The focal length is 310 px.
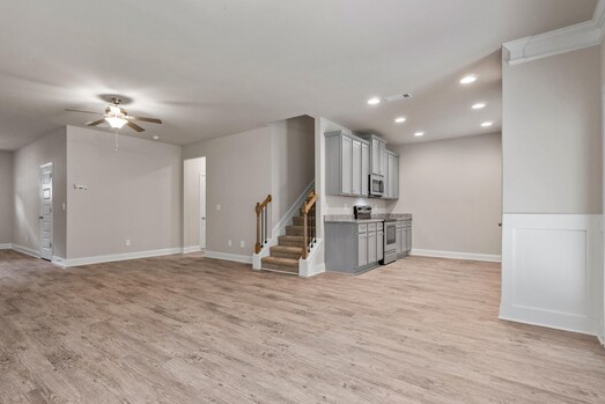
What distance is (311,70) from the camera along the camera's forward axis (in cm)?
386

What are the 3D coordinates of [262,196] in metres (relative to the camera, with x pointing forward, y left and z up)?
(6.42, 0.86, 0.11)

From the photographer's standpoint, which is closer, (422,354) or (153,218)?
(422,354)

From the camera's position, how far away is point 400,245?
7.50 m

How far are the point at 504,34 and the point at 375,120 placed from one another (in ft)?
9.97

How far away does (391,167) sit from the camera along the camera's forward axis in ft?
26.2

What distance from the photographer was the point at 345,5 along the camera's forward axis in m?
2.66

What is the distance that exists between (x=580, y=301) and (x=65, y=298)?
225 inches

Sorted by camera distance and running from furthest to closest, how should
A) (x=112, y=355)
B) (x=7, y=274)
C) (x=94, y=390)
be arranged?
(x=7, y=274)
(x=112, y=355)
(x=94, y=390)

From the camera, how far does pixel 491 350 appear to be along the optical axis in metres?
2.67

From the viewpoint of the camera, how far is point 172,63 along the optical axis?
3530mm

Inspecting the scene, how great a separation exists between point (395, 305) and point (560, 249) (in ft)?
5.56

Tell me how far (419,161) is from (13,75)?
26.2ft

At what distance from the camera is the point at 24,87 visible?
156 inches

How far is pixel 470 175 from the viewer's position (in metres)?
7.52

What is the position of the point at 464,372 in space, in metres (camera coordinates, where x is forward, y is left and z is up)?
(2.29, -1.13, -1.21)

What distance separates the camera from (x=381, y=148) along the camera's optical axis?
7437 mm

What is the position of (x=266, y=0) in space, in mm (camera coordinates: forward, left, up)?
(2541, 300, 1622)

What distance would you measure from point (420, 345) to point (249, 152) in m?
5.04

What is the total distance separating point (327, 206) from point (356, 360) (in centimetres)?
377

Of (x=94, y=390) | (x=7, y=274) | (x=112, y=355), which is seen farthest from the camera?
(x=7, y=274)

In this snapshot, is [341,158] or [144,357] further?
[341,158]
